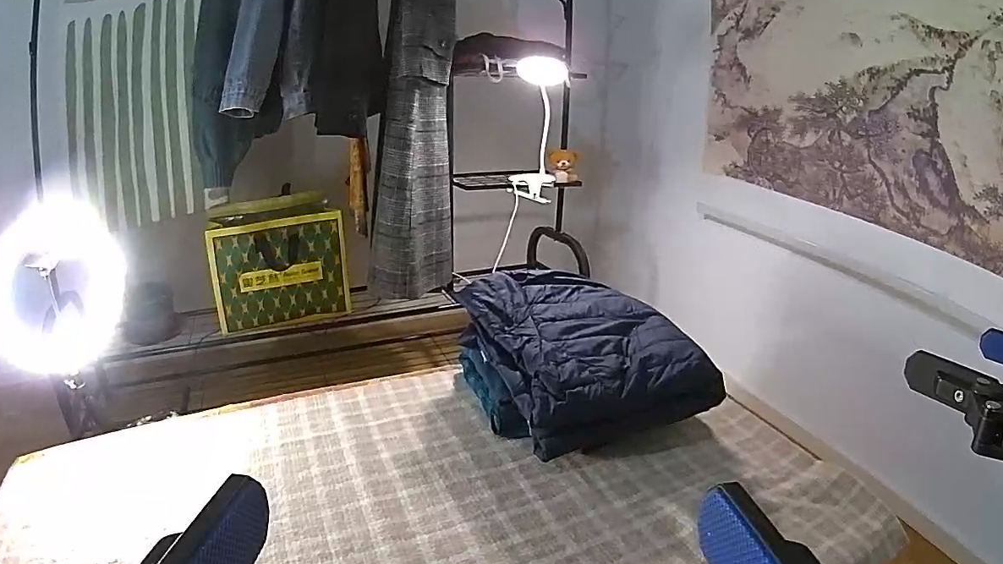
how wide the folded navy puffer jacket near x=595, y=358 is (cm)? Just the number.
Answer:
32.9
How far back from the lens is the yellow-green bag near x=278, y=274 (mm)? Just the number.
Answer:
1190
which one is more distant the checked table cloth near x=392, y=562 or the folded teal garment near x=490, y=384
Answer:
folded teal garment
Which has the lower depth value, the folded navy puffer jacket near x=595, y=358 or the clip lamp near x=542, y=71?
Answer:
folded navy puffer jacket
